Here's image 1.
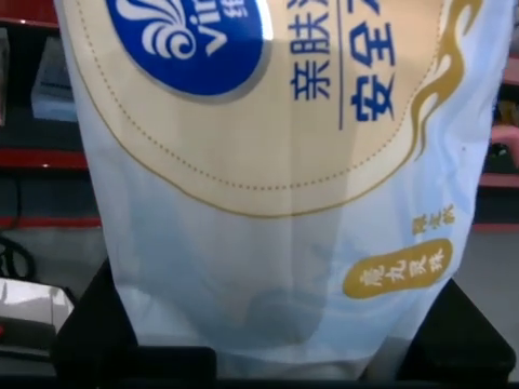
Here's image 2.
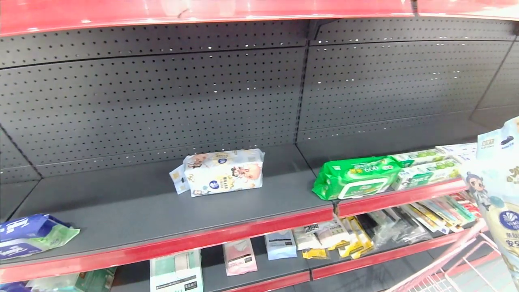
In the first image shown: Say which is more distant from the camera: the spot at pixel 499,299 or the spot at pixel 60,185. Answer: the spot at pixel 499,299
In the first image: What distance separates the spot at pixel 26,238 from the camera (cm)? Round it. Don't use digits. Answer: one hundred three centimetres
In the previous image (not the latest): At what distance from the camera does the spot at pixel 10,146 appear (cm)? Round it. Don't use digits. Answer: sixty-five centimetres
